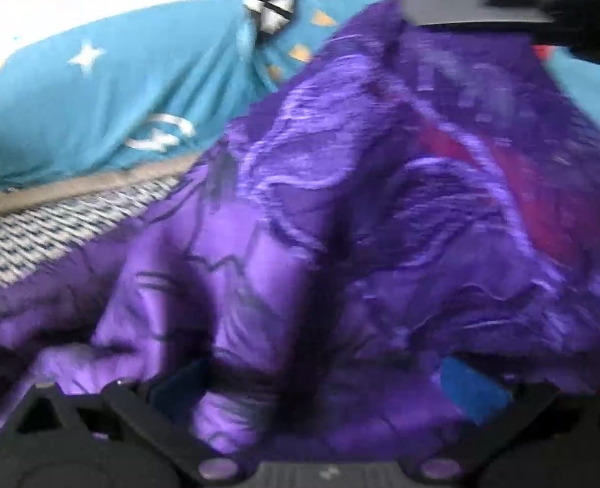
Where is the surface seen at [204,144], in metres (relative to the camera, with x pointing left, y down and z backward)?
(0.101, -0.105, -0.381)

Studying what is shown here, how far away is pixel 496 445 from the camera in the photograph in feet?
0.195

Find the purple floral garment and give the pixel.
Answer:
[371, 235]

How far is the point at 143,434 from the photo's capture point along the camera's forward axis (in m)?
0.069

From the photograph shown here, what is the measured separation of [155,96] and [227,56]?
0.084 m

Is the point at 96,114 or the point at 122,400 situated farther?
the point at 96,114

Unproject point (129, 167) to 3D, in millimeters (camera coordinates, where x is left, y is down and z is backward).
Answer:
(185, -85, -376)

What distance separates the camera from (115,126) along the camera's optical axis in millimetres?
359

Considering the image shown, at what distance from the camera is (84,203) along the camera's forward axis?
347mm

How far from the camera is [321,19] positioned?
34.3cm

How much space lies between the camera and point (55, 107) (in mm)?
340

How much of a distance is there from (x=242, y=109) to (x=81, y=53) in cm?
20.0

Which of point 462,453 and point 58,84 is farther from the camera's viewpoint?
point 58,84

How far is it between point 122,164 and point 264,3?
22.7 centimetres

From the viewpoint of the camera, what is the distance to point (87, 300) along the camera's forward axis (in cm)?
21.0

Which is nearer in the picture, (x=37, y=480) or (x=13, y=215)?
(x=37, y=480)

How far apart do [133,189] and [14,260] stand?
5.65 inches

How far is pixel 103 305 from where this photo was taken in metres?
0.214
